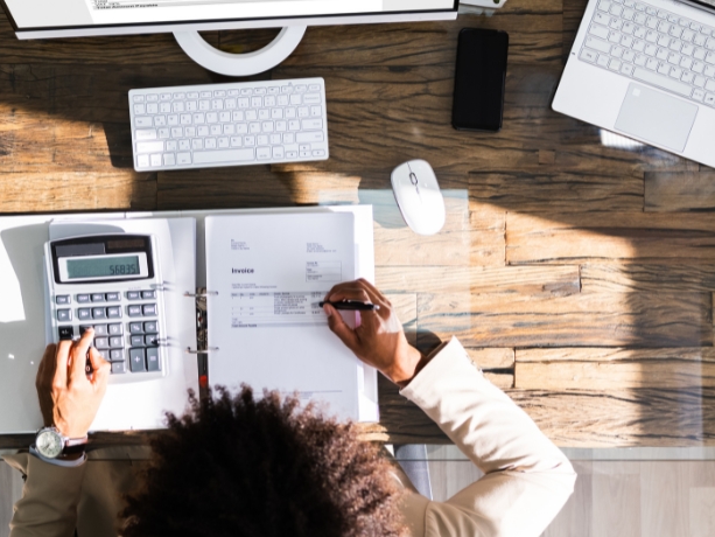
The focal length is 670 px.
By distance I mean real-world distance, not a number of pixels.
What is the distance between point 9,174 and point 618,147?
1021 mm

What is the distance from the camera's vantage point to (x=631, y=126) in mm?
1196

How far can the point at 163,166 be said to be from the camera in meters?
1.06

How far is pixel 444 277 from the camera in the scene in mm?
1162

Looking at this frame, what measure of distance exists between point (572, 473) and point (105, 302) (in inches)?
32.1

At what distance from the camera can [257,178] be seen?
1106 mm

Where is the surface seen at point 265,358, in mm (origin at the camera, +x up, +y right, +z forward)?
(-146, -151, 1073)

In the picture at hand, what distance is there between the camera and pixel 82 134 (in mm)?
1065

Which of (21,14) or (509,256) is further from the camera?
(509,256)

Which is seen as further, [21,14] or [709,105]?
[709,105]

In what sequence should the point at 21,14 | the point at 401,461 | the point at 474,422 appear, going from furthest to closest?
1. the point at 401,461
2. the point at 474,422
3. the point at 21,14

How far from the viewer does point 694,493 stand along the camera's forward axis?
1661mm

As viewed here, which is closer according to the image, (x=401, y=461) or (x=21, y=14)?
(x=21, y=14)

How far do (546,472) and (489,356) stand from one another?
0.66 ft

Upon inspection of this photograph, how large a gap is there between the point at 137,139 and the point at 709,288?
3.22ft

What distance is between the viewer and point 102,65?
1.07 metres

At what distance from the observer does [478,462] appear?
114 cm

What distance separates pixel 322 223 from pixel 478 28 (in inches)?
16.5

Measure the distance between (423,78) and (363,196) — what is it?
0.73 ft

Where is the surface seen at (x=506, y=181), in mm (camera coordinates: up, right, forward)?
(145, 242, 1173)

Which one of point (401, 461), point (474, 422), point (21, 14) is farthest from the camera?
point (401, 461)

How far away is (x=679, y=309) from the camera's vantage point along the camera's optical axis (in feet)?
4.01

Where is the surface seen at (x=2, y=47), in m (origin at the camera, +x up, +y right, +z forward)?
(0.37, -0.59, 1.04)
